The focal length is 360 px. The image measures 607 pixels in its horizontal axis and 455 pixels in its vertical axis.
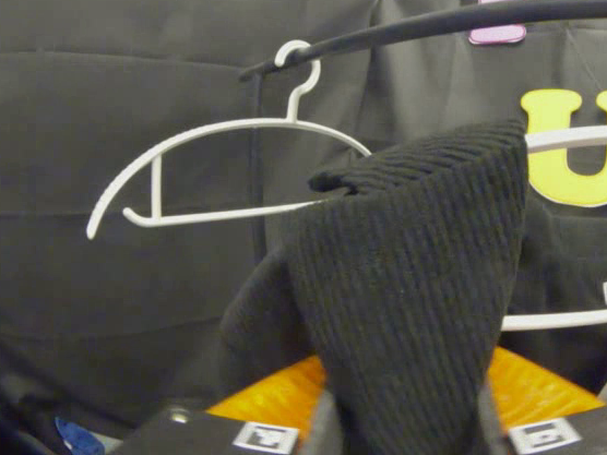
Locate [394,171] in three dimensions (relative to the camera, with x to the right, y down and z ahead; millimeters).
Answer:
(24, -16, 87)

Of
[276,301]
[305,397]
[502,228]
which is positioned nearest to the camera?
[502,228]

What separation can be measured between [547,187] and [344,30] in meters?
0.835

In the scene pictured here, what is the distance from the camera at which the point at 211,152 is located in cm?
85.9

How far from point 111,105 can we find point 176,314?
639mm

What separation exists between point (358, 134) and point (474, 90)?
1.281 ft

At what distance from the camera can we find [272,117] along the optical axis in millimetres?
917

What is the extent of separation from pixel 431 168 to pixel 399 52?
3.427 feet

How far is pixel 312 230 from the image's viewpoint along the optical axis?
9.5 cm

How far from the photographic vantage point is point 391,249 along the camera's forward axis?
3.30 inches

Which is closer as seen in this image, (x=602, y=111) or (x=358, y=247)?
(x=358, y=247)

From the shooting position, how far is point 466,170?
0.255 ft

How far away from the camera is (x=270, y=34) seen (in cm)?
85.0

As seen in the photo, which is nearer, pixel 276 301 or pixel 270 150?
pixel 276 301

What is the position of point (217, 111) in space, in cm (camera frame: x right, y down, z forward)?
(-23.5, -32.1, 83.8)

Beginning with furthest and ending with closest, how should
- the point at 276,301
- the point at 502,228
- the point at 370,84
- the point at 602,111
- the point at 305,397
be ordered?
1. the point at 370,84
2. the point at 602,111
3. the point at 276,301
4. the point at 305,397
5. the point at 502,228

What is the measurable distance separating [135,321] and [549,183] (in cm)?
115.3

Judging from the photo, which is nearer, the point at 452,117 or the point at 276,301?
the point at 276,301

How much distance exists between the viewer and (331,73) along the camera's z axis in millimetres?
964

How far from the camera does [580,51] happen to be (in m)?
0.545

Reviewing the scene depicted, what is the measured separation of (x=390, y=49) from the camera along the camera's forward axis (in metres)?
0.927

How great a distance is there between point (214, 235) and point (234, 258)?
95 millimetres

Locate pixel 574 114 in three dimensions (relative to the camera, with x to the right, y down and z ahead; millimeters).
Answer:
(622, -288, 587)
